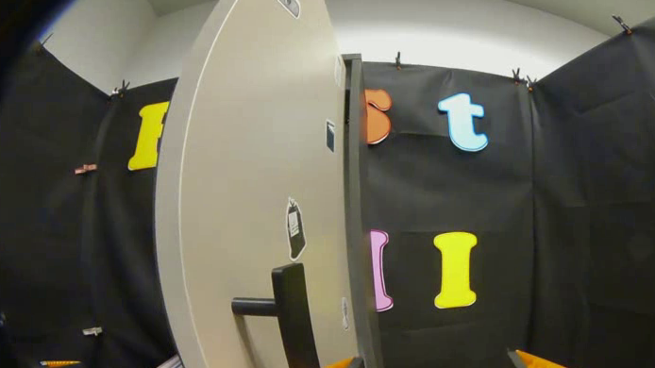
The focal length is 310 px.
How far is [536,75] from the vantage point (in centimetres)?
106.8

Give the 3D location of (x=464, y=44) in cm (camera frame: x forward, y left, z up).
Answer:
(116.0, -55.8, 75.0)

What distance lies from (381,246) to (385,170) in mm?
276

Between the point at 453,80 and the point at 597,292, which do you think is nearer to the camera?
the point at 597,292

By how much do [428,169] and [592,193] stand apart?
1.727 ft

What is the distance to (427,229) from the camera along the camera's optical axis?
91.4 cm

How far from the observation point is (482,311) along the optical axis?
84.5cm

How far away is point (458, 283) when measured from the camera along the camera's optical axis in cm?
87.4

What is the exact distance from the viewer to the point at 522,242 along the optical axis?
87.3 centimetres

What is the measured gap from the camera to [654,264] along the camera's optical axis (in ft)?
1.144

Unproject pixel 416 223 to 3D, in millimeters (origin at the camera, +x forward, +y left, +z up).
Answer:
(921, -280, -140)

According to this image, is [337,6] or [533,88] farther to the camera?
[337,6]

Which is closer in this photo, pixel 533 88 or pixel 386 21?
pixel 533 88

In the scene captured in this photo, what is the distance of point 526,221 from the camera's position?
2.906 ft

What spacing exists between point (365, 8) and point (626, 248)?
152.0 centimetres

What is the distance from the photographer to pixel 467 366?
812mm

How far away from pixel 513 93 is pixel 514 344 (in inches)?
44.48
